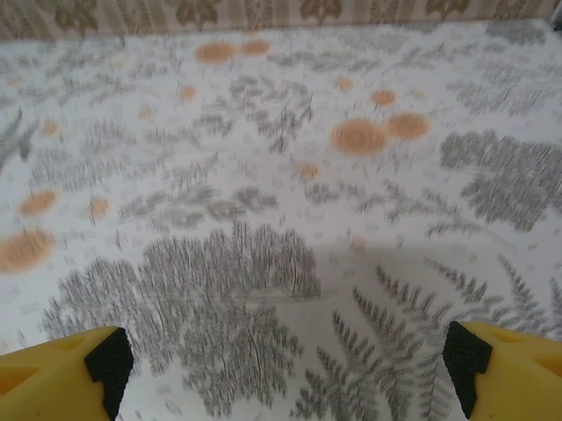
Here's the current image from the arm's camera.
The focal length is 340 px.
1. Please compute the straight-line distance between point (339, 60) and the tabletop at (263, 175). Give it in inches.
It comes to 6in.
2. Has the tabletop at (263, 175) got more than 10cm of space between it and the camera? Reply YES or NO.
YES
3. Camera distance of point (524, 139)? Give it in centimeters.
I'd estimate 25cm.
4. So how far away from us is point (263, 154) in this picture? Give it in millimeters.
Point (263, 154) sits about 256mm away.
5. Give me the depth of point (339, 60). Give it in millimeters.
Around 324mm.
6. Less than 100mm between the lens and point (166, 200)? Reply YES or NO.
NO
